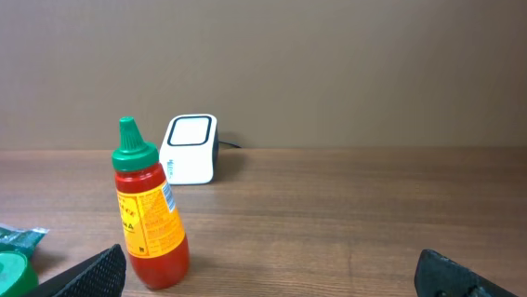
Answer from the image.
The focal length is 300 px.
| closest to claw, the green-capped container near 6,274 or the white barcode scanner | green-capped container |
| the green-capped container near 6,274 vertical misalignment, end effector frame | 11.6 cm down |
